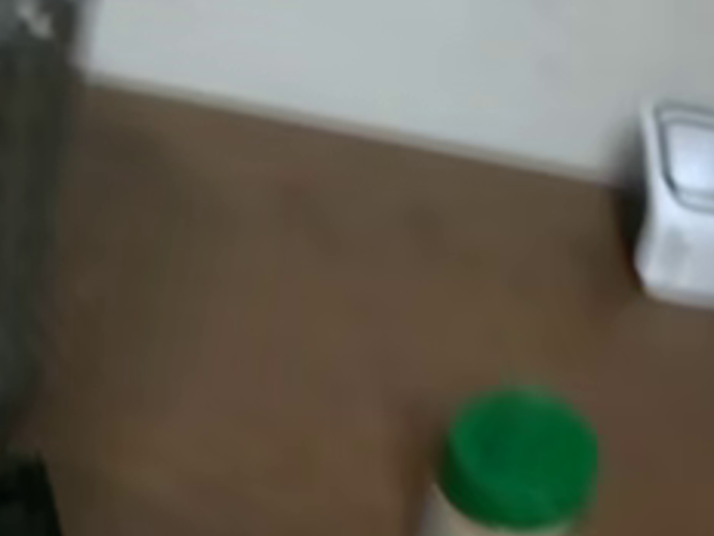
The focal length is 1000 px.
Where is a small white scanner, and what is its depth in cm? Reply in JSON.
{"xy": [706, 241], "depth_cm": 64.1}
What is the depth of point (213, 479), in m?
0.456
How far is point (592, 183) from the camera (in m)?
0.755
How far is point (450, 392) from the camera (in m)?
0.538
